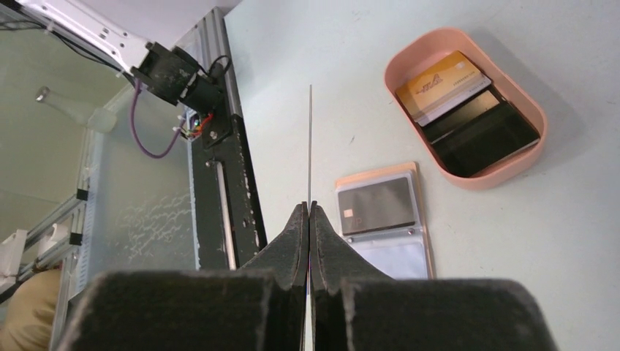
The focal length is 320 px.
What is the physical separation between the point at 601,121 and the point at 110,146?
0.97m

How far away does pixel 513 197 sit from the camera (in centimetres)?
30.2

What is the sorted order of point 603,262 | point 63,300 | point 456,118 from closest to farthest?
1. point 603,262
2. point 456,118
3. point 63,300

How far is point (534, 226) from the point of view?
285 mm

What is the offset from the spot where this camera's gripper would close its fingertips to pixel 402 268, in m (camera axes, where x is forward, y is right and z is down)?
(0.175, 0.094, 0.079)

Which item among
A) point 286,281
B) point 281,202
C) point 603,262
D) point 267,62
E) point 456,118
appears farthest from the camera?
point 267,62

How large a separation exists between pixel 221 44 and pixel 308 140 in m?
0.39

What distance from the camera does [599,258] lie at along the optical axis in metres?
0.26

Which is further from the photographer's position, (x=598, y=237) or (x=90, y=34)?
(x=90, y=34)

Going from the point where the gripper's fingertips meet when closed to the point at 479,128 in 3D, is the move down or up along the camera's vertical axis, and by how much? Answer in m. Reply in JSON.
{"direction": "up", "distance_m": 0.066}

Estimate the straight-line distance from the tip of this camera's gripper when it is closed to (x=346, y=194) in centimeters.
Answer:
23.5

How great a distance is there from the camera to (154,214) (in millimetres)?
611

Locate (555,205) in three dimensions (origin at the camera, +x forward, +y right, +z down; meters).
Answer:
(0.282, 0.220, 0.027)

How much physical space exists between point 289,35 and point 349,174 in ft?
1.05

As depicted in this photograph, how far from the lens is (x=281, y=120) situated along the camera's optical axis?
20.30 inches

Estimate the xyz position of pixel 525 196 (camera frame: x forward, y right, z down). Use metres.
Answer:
(0.297, 0.202, 0.020)

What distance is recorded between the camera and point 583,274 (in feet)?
0.84

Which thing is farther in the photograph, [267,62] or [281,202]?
[267,62]

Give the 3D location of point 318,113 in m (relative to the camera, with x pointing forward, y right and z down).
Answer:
(0.476, 0.008, -0.093)

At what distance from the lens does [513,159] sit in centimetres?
30.9

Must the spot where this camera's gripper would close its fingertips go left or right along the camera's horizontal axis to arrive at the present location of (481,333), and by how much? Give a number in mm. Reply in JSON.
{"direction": "right", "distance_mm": 18}

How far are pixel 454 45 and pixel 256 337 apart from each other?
41.5 centimetres

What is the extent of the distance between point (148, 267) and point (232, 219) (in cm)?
20.5

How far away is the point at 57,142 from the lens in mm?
1036

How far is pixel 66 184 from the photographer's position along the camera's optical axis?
0.92 meters

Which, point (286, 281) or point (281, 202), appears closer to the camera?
point (286, 281)

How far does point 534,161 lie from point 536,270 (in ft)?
0.34
